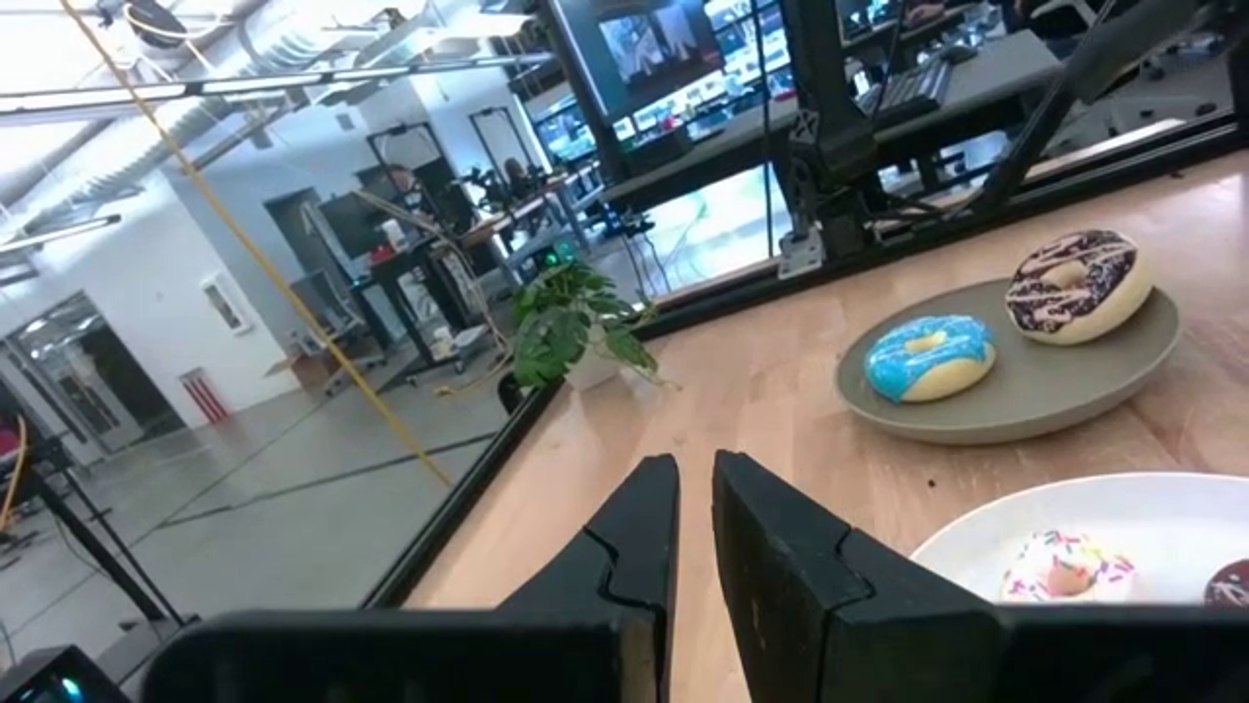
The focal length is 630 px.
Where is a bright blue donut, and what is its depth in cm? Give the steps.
Position in the image: (894, 368)
Endpoints: (869, 378), (982, 324)
Span in pixels = √((982 − 869)² + (378 − 324)²) = 125 px
Real span ≈ 7.9 cm
Distance = focal length × real span / span in pixels = 630 × 7.9 / 125 = 39.8 cm
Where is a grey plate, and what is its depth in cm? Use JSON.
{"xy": [1050, 387], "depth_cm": 36.6}
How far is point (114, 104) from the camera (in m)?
3.735
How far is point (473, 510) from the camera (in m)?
0.562
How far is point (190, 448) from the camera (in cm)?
426.6
